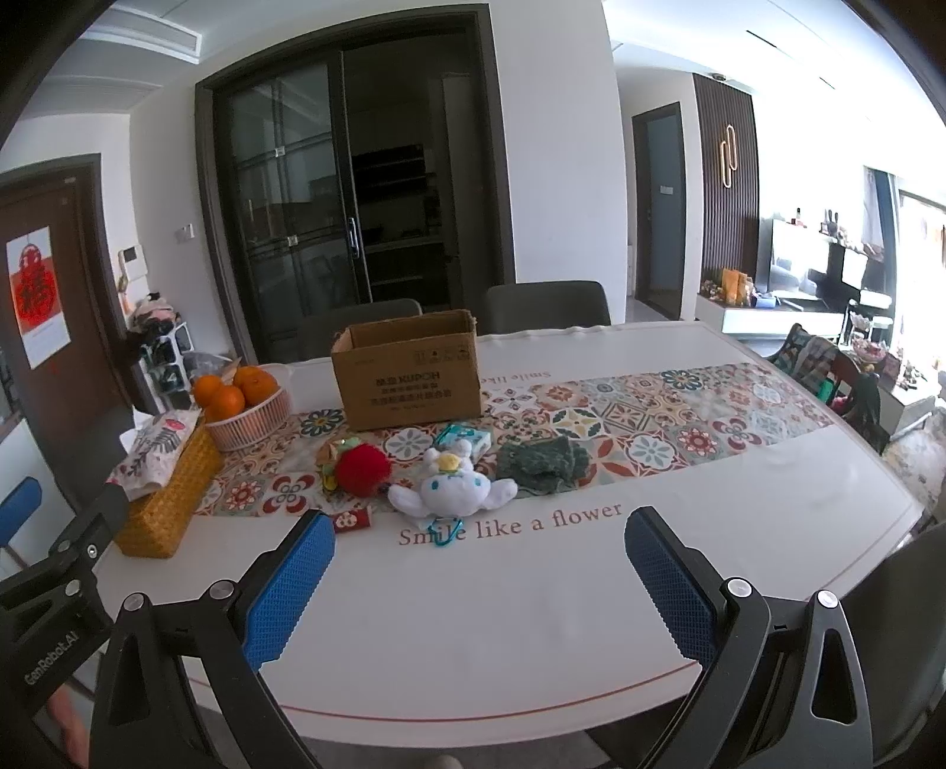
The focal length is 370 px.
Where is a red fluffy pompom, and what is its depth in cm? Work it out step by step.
Position in the image: (362, 468)
Edges: (342, 454), (380, 485)
Span in the image = √((380 − 342)² + (485 − 454)²) = 49 px
Real span ≈ 6.5 cm
Distance from the camera = focal length × real span ÷ span in the image = 370 × 6.5 ÷ 49 = 49.1 cm
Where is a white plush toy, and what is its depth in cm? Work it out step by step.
Position in the image: (451, 490)
Edges: (441, 452), (460, 518)
Span in the image = √((460 − 441)² + (518 − 452)²) = 69 px
Real span ≈ 8.3 cm
Distance from the camera = focal length × real span ÷ span in the image = 370 × 8.3 ÷ 69 = 44.5 cm
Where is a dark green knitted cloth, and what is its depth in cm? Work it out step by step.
Position in the image: (553, 465)
Edges: (496, 472), (589, 461)
Span in the image = √((589 − 496)² + (472 − 461)²) = 94 px
Real span ≈ 12.7 cm
Distance from the camera = focal length × real span ÷ span in the image = 370 × 12.7 ÷ 94 = 50.0 cm
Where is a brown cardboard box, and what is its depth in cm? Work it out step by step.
Position in the image: (402, 370)
Edges: (336, 378), (476, 362)
Span in the image = √((476 − 336)² + (378 − 362)²) = 141 px
Real span ≈ 22.5 cm
Distance from the camera = focal length × real span ÷ span in the image = 370 × 22.5 ÷ 141 = 59.0 cm
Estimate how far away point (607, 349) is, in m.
0.824
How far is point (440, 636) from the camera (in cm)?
30.1
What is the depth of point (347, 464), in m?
0.459
